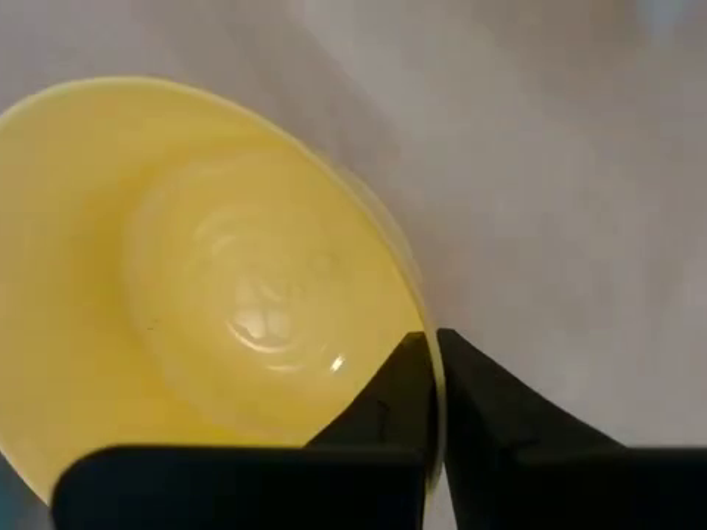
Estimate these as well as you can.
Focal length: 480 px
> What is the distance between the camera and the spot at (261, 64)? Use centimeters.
17.8 centimeters.
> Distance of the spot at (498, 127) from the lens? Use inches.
6.5 inches.
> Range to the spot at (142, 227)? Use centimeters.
14.1 centimeters.
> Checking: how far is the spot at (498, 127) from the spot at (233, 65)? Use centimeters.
10.0 centimeters.
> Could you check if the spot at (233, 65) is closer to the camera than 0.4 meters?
Yep.
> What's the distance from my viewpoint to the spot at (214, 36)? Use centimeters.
18.1 centimeters.
